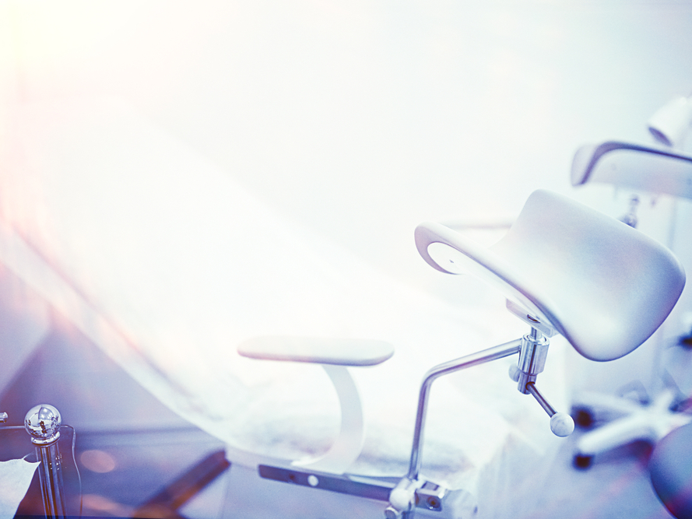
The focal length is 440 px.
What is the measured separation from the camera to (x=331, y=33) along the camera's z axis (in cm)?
148

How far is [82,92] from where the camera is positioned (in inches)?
56.0

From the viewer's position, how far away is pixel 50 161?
1.25 meters

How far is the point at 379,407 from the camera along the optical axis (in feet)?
3.74

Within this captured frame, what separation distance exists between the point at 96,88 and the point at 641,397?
2.32 meters

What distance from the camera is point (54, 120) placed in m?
1.29

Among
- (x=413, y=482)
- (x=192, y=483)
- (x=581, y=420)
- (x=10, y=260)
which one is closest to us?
(x=413, y=482)

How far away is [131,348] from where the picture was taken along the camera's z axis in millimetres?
1157

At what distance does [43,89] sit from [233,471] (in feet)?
4.29

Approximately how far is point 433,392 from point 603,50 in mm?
1354

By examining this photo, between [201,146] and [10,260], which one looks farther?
[201,146]

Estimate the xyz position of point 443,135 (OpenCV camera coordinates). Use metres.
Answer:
(0.35, -0.45, 1.59)

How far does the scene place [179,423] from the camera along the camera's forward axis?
1670 mm

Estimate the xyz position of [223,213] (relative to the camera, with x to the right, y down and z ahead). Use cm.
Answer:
(-39, -15, 140)

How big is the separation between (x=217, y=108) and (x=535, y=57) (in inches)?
44.3

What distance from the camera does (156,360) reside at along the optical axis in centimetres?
116

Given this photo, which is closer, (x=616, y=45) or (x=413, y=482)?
(x=413, y=482)

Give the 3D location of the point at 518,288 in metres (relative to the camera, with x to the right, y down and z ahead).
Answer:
(0.24, 0.04, 0.62)

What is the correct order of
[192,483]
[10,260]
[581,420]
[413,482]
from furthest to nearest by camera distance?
[581,420] → [192,483] → [10,260] → [413,482]

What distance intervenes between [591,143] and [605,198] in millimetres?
486

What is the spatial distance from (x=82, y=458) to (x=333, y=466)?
1103 millimetres

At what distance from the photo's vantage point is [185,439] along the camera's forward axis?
5.40ft
